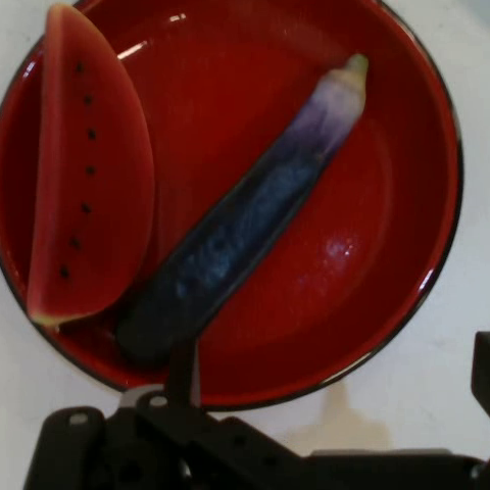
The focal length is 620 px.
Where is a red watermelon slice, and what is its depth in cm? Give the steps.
Position in the image: (86, 164)
Opposite edges: (85, 317), (104, 37)
Apparent size = √((104 - 85)² + (317 - 37)²) = 281 px
Physical size ≈ 13.9 cm
Distance from the camera = focal length × physical size / apparent size = 620 × 13.9 / 281 = 30.7 cm
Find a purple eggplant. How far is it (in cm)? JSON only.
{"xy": [239, 230], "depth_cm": 29.9}
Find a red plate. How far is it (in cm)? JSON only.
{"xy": [383, 203], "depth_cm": 33.1}
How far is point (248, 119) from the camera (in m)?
0.348
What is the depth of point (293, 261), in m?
0.331
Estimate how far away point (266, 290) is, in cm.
32.9
